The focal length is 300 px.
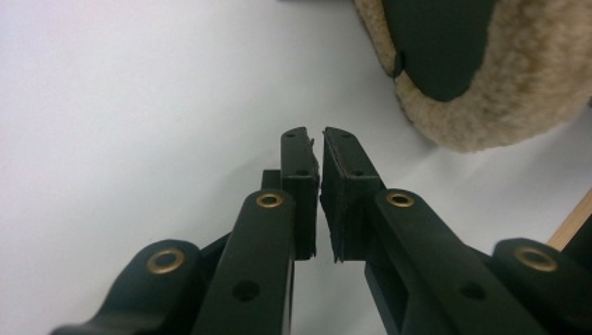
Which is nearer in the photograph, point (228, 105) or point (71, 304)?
point (71, 304)

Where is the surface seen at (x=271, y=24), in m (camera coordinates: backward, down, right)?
(-0.178, -0.085, -0.015)

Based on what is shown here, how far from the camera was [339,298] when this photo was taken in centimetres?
12.1

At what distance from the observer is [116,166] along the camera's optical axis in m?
0.13

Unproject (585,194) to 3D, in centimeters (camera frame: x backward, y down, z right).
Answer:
(-16.2, 1.5, 15.6)

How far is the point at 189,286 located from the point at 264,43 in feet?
0.48

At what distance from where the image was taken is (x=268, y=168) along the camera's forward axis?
0.457ft

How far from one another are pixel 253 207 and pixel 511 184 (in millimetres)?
147

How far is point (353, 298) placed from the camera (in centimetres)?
12.2

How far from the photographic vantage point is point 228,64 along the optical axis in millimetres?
161

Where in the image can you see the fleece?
[489,105]

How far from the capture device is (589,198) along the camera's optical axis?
162 millimetres

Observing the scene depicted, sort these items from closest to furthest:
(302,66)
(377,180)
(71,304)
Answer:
(377,180) → (71,304) → (302,66)

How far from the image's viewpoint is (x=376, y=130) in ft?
0.51

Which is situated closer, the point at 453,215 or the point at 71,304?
the point at 71,304

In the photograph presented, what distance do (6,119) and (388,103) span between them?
179 millimetres

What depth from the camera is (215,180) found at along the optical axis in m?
0.13

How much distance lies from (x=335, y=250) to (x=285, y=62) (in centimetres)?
11.5
